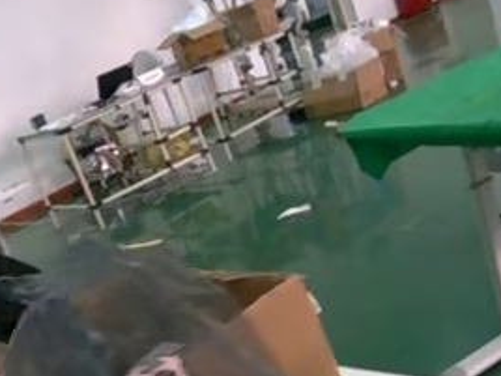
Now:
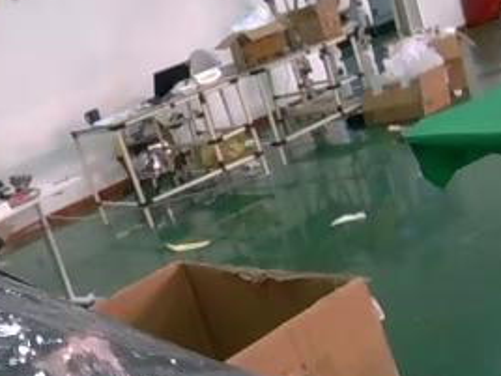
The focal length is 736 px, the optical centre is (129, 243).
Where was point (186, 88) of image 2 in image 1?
[129, 90]
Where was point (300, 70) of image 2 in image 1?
[241, 66]
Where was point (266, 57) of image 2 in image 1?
[207, 55]
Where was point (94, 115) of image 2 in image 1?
[40, 119]
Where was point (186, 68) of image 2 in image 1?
[128, 69]
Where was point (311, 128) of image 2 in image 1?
[254, 123]
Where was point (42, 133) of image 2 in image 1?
out of view
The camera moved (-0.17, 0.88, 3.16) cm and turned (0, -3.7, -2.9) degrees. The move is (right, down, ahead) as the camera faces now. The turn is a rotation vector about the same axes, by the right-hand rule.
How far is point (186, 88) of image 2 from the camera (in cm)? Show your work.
Match in image 1: (129, 90)
Lens distortion: small
With the camera's turn undone = (129, 90) rotated by (0, 3.7, 2.9) degrees = (184, 91)
Disparity in y = 91 - 88 = 3 px, too small to triangulate
Depth by eye ≈ 469.5 cm
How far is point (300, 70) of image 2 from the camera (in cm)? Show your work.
Match in image 1: (241, 66)
Lens distortion: small
With the camera's turn undone = (241, 66) rotated by (0, 3.7, 2.9) degrees = (299, 71)
Disparity in x = 299 - 300 = -1 px, too small to triangulate
Depth by eye ≈ 542.8 cm
